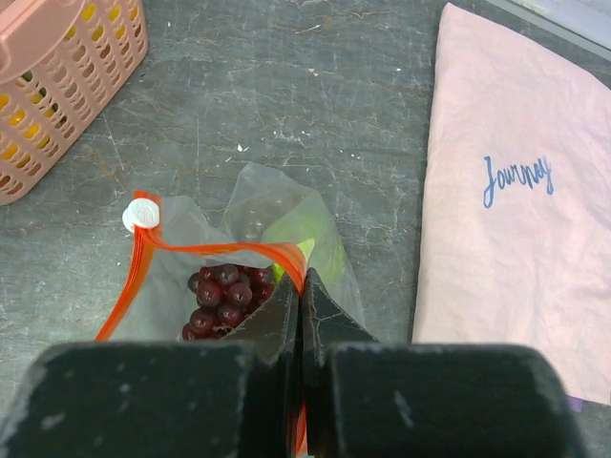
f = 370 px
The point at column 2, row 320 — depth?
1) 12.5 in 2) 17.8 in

1

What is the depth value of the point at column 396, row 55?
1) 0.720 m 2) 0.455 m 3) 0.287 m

2

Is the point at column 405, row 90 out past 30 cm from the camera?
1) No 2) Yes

2

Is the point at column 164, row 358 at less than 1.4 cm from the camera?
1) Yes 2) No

2

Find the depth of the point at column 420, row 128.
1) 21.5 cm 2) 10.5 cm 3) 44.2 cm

3

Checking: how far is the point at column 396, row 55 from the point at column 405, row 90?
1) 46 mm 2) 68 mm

1

